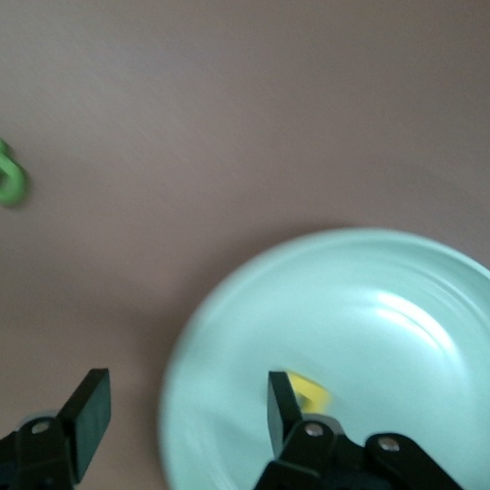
> is the mint-green plate at x=422, y=344 on the gripper's right side
Answer yes or no.
Yes
> How far ahead of your fingertips is the mint-green plate at x=422, y=344, counting only the way the gripper faces?
Roughly 1.8 inches
